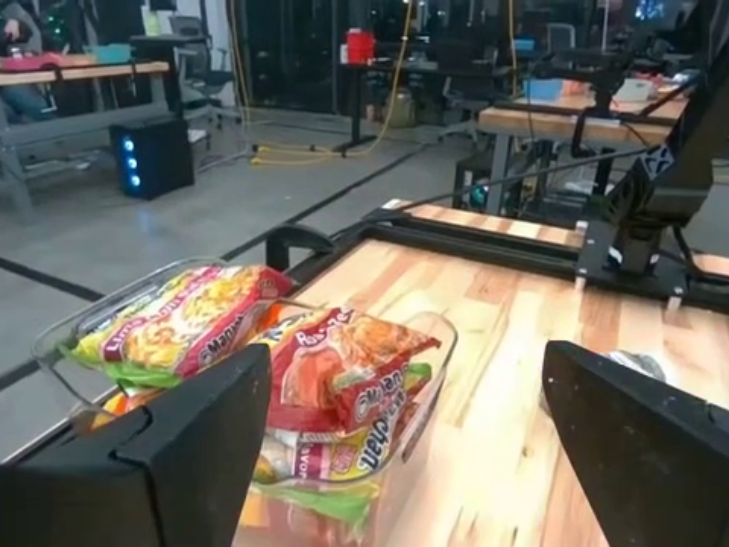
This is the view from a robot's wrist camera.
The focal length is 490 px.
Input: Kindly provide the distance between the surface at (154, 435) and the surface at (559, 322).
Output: 1.8 feet
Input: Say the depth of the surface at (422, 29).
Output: 15.1 feet
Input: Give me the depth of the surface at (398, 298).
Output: 2.0 feet
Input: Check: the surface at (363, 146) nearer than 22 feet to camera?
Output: yes
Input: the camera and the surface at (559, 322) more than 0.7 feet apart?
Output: yes
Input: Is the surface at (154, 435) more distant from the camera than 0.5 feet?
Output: no
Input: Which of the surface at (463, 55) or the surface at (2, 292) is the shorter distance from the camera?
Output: the surface at (2, 292)
